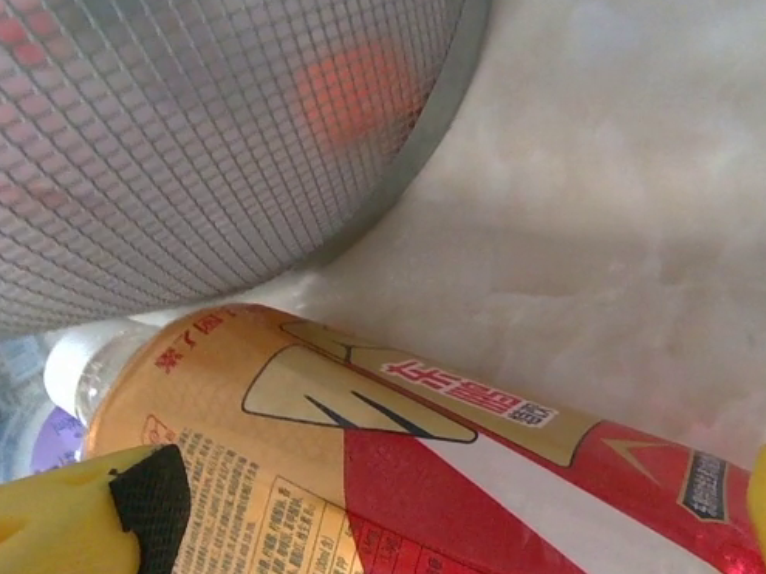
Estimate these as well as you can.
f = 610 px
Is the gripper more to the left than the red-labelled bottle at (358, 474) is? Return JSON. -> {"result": false}
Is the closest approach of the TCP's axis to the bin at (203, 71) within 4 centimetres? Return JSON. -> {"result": false}
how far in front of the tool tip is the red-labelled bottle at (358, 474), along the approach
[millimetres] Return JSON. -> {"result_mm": 11}
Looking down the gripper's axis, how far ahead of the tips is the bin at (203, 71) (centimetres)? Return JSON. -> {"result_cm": 3.0}
